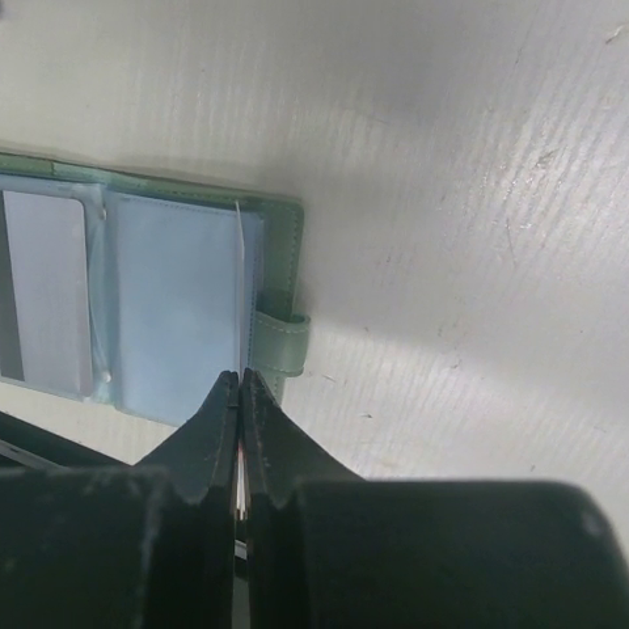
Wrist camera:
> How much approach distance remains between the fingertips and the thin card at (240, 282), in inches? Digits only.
1.8
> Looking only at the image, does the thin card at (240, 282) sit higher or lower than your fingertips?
higher
